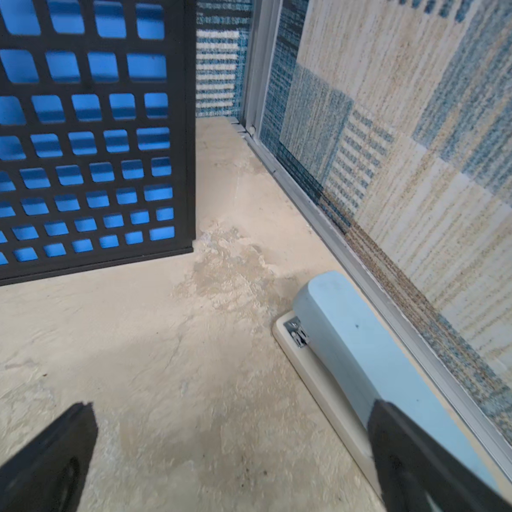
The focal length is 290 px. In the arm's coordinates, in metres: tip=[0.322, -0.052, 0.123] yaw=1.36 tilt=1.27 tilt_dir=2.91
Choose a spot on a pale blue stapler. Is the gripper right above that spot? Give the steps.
Pale blue stapler: pixel (351, 340)
Going straight down, the gripper lands at: (215, 492)
Offset right in the image ≈ 0.078 m
Offset up in the image ≈ 0.065 m
Image right, in the arm's axes = (cos(yaw), sin(yaw)) = (cos(1.36), sin(1.36)) = (0.209, 0.978)
Image up, in the arm's axes = (-sin(yaw), cos(yaw)) = (-0.978, 0.209)
Move = offset right × image right + offset up × image up = 0.078 × (0.209, 0.978) + 0.065 × (-0.978, 0.209) = (-0.047, 0.090) m
New position = tip + move = (0.322, -0.052) + (-0.047, 0.090) = (0.275, 0.038) m
Length of the move = √((-0.047)² + 0.090²) = 0.102 m
Lined up (within 0.02 m)? 0.102 ≥ 0.02, so no
